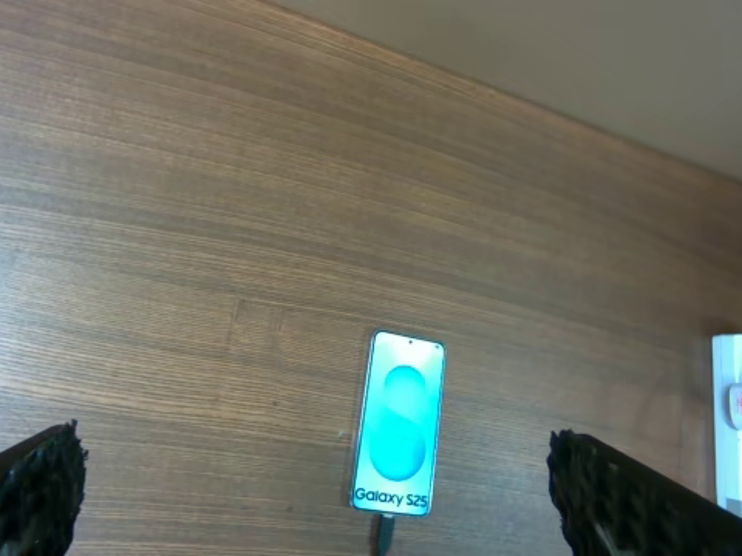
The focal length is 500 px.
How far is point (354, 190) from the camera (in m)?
0.461
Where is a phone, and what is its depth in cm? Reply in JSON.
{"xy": [407, 360], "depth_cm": 43.3}
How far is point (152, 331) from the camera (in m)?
0.382
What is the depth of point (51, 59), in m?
0.401
